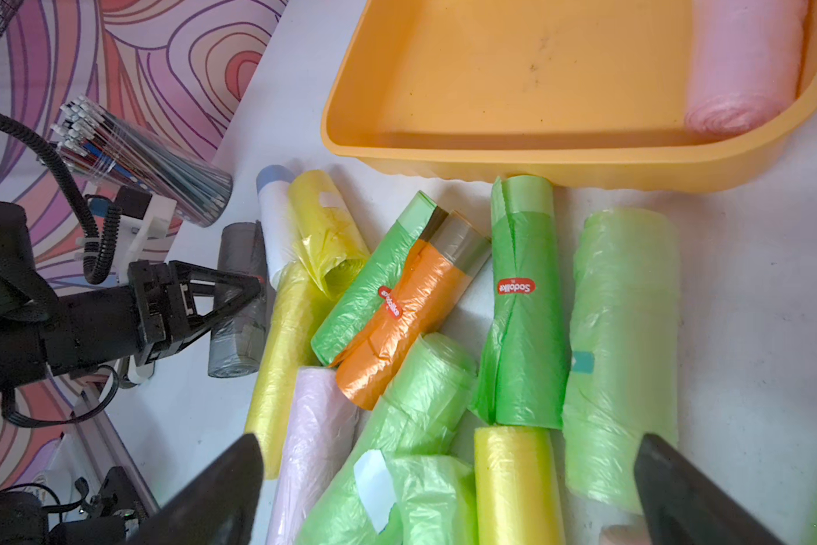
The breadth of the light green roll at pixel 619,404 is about 5 centimetres.
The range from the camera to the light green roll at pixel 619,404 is 19 centimetres.
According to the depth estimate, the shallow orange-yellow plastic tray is 36 centimetres from the camera.
